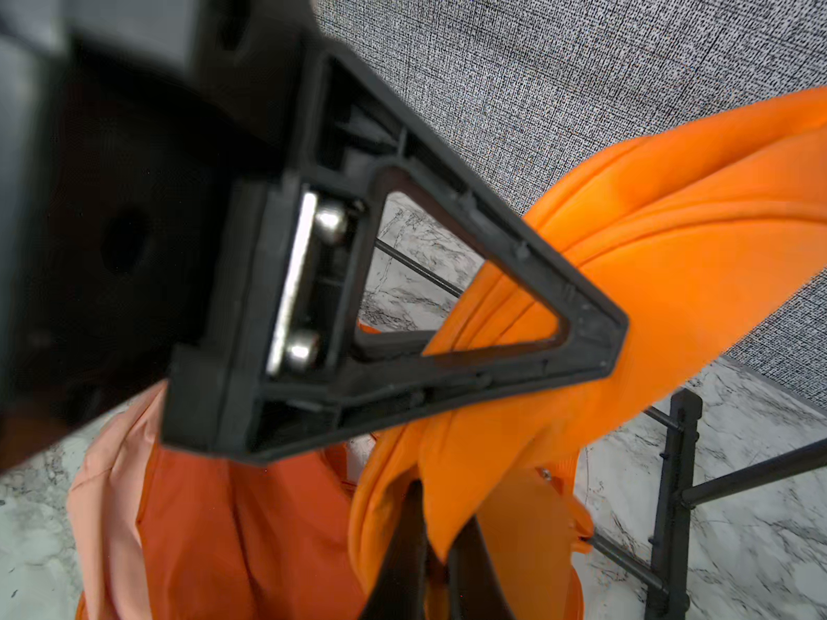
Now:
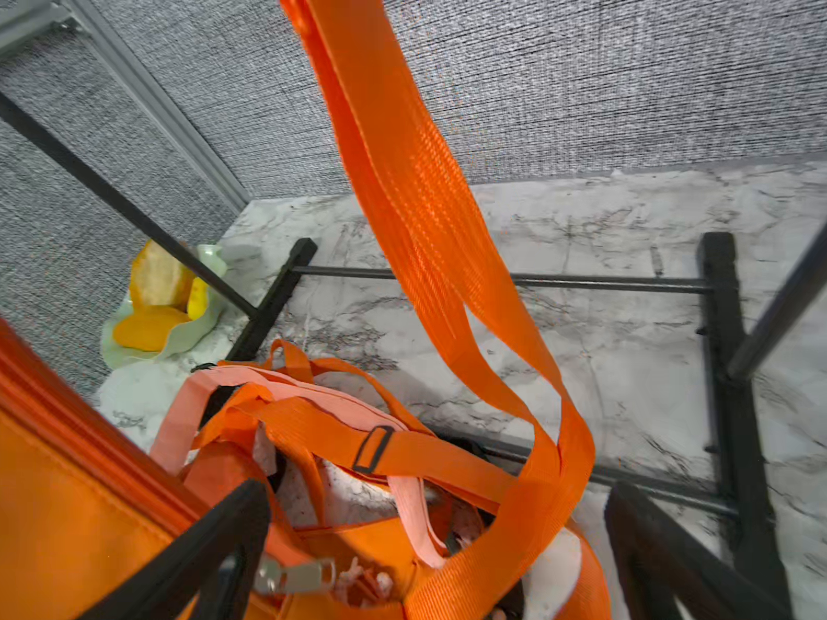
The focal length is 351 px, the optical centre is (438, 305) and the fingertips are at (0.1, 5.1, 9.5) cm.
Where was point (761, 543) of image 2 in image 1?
[677, 618]
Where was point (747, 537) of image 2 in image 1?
[670, 611]
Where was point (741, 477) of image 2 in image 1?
[674, 570]
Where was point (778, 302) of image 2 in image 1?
[732, 473]
